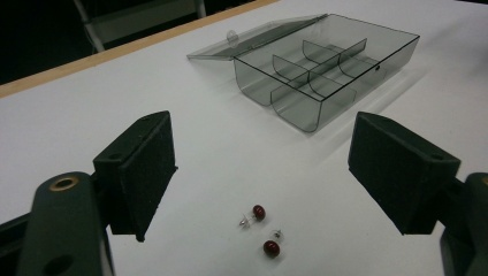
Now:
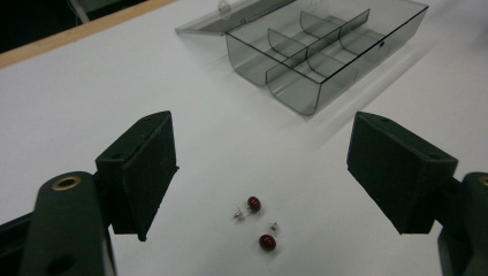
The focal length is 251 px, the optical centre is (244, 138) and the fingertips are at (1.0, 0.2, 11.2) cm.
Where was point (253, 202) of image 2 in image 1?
[258, 210]
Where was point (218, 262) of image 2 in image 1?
[223, 267]
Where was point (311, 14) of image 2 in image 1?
[312, 43]
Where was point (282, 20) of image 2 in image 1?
[286, 47]
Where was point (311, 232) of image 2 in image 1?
[314, 240]
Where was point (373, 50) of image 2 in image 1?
[369, 73]
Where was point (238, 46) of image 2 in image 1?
[246, 69]
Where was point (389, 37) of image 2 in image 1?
[384, 62]
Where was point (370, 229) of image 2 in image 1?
[371, 237]
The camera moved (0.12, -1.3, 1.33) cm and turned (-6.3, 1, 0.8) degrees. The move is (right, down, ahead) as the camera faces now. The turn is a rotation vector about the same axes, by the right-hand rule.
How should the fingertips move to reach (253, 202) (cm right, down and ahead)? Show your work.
Match in image 1: (258, 210)
Lens distortion: small
Without the rotation = (258, 210) rotated by (6.3, -1, -0.8) degrees = (254, 181)
Disparity in y = 181 - 202 = -21 px
Pixels from centre = 181 - 138 = 43 px
Depth = (focal length × move down - pixels from centre × move ahead) / disparity = (251 × (-1.3) - 43 × 1.33) / (-21) = (-326.3 - 57.19) / (-21) = -383.49 / (-21) = 18.3 cm
Right of the camera = (x - centre x) × depth / focal length = (253 - 244) × 18.3 / 251 = 0.7 cm
Down from the camera = (y - centre y) × depth / focal length = (202 - 138) × 18.3 / 251 = 4.7 cm
From the fingertips = (right, down, depth) - fingertips = (0.7, 4.7, 18.3) - (1.0, 0.2, 11.2) = (-0.3, 4.5, 7.1) cm
Would closing now pinch that exact spot? no
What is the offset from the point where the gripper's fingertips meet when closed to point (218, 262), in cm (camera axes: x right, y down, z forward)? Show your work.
Match in image 1: (223, 267)
Lens distortion: small
Without the rotation = (223, 267) rotated by (6.3, -1, -0.8) degrees = (221, 234)
Disparity in y = 234 - 262 = -28 px
Pixels from centre = 234 - 138 = 96 px
Depth = (focal length × move down - pixels from centre × move ahead) / disparity = (251 × (-1.3) - 96 × 1.33) / (-28) = (-326.3 - 127.68) / (-28) = -453.98 / (-28) = 16.2 cm
Right of the camera = (x - centre x) × depth / focal length = (218 - 244) × 16.2 / 251 = -1.7 cm
Down from the camera = (y - centre y) × depth / focal length = (262 - 138) × 16.2 / 251 = 8.0 cm
From the fingertips = (right, down, depth) - fingertips = (-1.7, 8.0, 16.2) - (1.0, 0.2, 11.2) = (-2.7, 7.8, 5.0) cm
Would closing now pinch that exact spot? no
